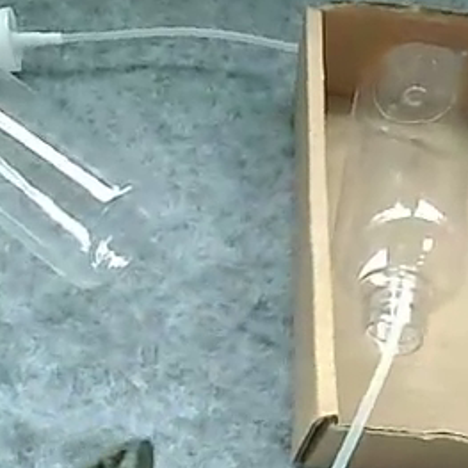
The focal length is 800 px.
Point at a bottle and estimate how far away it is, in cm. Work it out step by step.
Pixel: (403, 196)
Opposite edges: (339, 195), (466, 200)
Span in the image = √((466 − 339)² + (200 − 195)²) = 127 px
True span ≈ 4.5 cm
Distance = focal length × true span / span in the image = 800 × 4.5 / 127 = 28.3 cm
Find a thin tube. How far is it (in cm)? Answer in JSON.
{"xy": [228, 36], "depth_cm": 32.5}
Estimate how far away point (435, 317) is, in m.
0.274
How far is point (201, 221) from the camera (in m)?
0.286
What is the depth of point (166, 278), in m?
0.274
